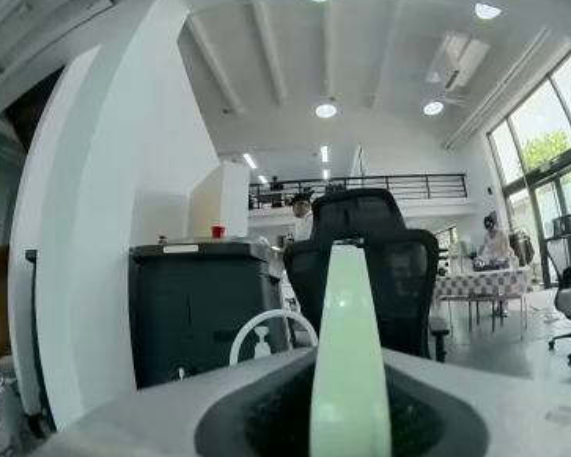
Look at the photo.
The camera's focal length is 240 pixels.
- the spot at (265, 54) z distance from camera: 494.3 cm.
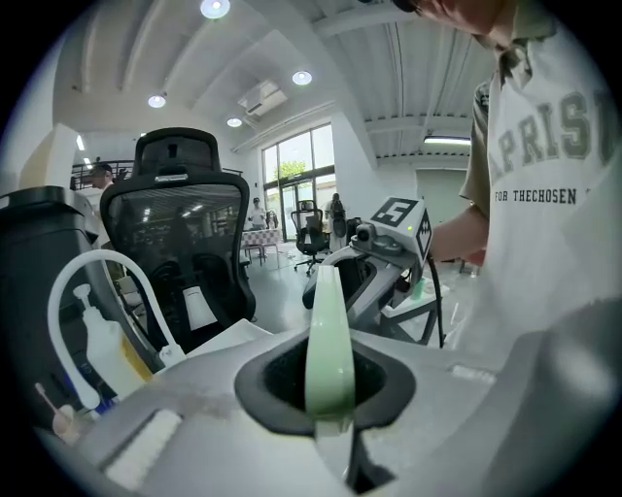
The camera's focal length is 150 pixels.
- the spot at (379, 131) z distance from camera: 204.0 cm.
